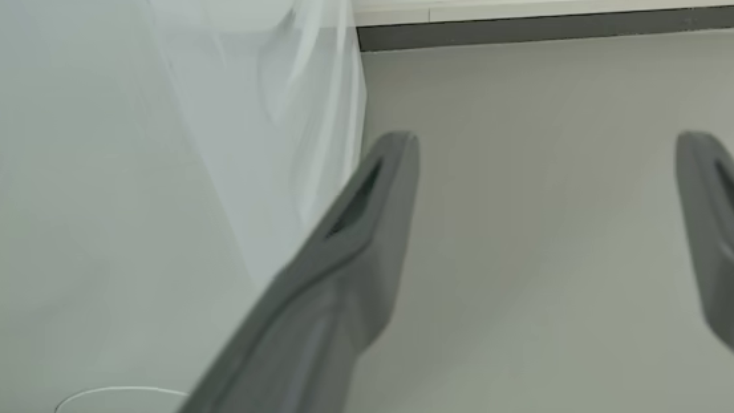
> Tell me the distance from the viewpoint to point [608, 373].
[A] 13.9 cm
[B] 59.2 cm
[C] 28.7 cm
[B]
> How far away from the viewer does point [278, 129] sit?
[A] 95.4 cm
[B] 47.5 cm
[B]
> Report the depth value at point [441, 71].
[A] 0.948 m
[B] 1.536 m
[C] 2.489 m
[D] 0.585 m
[A]
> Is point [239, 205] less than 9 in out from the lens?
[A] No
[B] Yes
[A]
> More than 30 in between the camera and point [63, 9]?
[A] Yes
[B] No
[B]
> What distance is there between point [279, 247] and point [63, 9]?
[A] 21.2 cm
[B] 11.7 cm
[A]
